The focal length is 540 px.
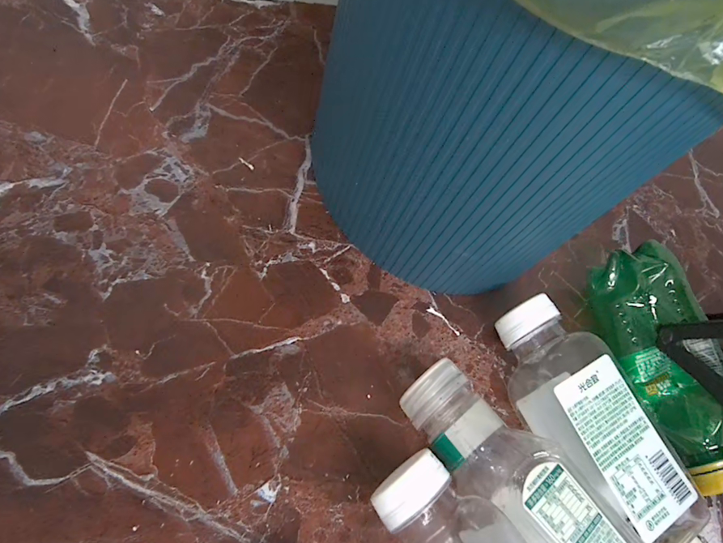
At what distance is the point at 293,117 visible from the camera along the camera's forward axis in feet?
1.348

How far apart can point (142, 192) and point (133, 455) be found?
0.151 meters

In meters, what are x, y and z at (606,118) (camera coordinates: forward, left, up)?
(0.224, -0.101, 0.059)

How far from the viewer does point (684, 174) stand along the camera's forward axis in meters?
0.528

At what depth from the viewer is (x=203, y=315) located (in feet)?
1.061

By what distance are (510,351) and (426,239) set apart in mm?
94

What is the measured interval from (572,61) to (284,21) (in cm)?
31.0

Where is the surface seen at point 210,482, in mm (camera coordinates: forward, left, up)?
(284, 78, -103)

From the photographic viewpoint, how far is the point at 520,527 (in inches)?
10.50

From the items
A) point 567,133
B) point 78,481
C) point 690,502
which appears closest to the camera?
point 567,133

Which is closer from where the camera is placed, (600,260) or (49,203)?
(49,203)

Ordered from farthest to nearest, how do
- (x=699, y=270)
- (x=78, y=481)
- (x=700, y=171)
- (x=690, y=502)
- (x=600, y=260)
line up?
(x=700, y=171) > (x=699, y=270) > (x=600, y=260) > (x=690, y=502) > (x=78, y=481)

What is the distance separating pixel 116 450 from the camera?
0.913ft

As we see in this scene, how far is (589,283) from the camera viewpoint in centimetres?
41.1

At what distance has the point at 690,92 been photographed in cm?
20.9

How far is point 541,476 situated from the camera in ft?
0.915

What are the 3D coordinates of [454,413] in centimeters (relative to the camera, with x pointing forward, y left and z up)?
(30.5, -5.3, -7.5)

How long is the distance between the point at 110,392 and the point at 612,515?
26.9cm

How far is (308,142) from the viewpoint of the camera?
0.405m

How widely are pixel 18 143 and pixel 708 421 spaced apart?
0.473 m

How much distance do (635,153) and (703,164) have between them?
14.83 inches

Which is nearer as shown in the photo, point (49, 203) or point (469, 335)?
point (49, 203)
